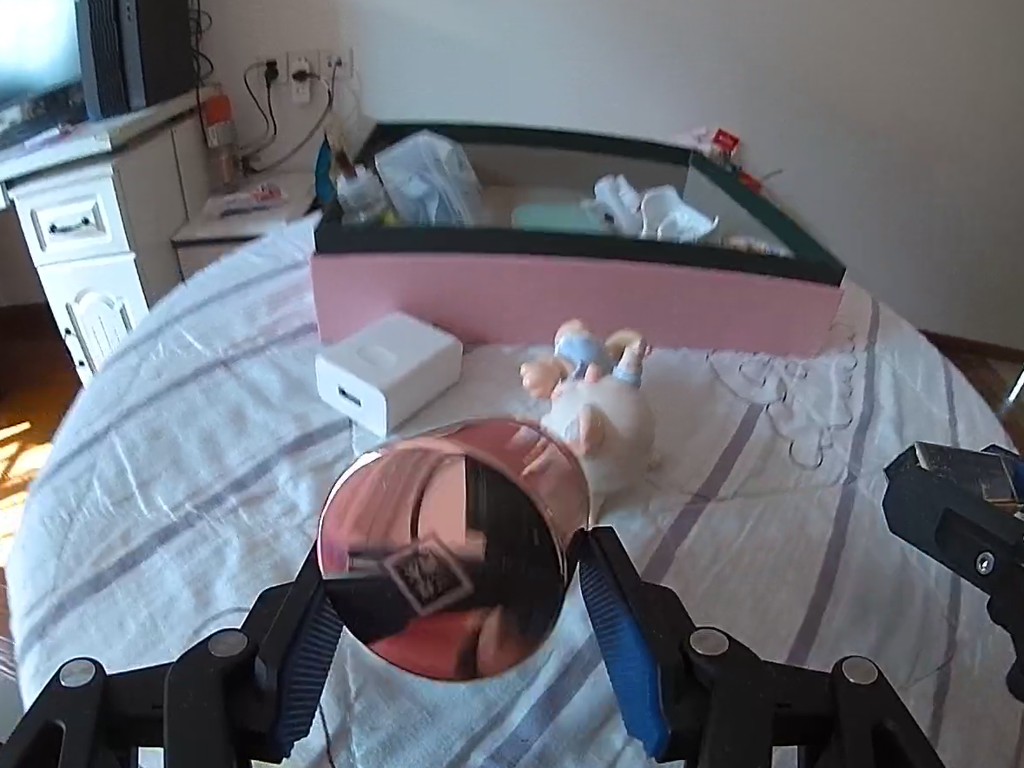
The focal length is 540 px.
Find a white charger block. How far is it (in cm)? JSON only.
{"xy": [386, 371], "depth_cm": 20.6}
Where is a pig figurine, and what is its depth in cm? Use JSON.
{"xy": [601, 411], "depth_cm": 16.4}
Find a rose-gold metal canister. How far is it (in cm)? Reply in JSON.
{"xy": [452, 580], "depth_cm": 9.2}
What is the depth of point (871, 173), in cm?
128.0
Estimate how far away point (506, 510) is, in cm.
9.3
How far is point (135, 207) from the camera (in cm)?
88.1
